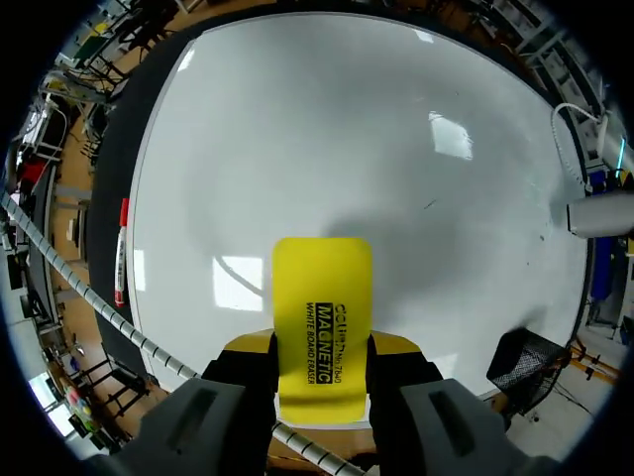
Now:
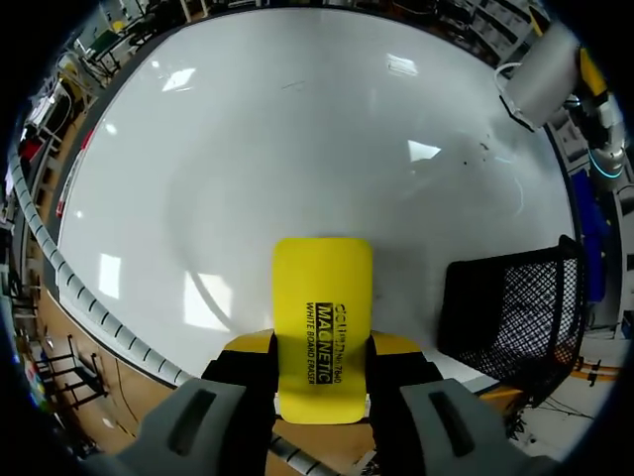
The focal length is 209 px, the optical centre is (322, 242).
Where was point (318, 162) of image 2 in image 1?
[455, 294]
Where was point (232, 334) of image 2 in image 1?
hidden
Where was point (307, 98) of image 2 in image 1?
[448, 224]
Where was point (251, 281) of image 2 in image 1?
hidden
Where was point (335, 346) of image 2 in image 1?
moved
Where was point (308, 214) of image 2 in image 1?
[446, 331]
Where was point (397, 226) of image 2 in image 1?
[485, 325]
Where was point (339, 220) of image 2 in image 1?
[460, 331]
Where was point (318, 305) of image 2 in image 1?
moved
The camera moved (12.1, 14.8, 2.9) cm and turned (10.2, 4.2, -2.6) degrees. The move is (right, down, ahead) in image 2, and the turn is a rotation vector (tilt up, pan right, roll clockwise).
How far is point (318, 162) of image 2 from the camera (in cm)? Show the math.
Match in image 1: (455, 294)
Lens distortion: too large to triangulate
Depth by eye ≈ 14.4 cm
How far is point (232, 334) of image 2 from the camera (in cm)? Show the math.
Match in image 1: hidden, so can't triangulate
Depth by eye ≈ 12.0 cm
